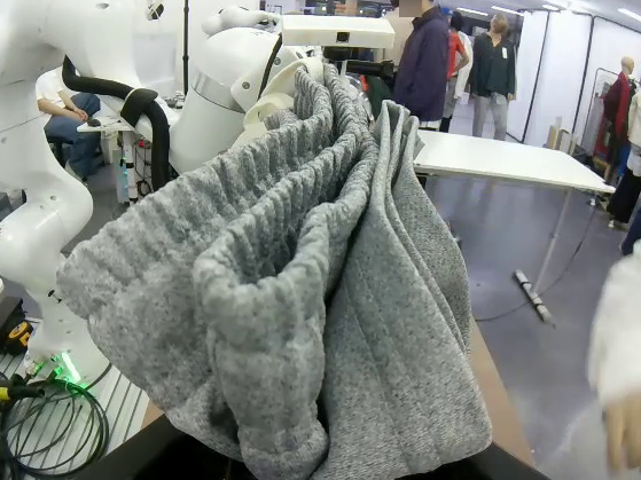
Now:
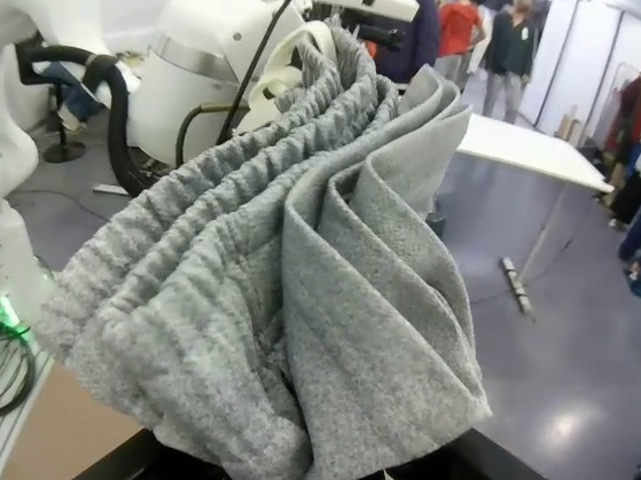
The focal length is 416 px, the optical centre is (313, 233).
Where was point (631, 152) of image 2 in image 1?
[620, 153]
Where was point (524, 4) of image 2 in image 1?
[501, 23]
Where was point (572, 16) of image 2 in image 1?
[545, 29]
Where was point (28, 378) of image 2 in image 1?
[101, 435]
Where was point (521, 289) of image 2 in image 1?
[537, 299]
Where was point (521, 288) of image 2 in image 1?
[537, 298]
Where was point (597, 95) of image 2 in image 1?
[580, 102]
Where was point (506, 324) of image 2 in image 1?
[530, 333]
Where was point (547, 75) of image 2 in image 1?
[528, 90]
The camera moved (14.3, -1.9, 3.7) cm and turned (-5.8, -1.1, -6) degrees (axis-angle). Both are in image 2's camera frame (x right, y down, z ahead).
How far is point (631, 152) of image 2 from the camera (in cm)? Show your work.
In image 1: (620, 153)
Lens distortion: too large to triangulate
Depth: about 298.2 cm
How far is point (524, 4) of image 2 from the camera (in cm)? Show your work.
In image 1: (501, 23)
Lens distortion: too large to triangulate
Depth: about 318.4 cm
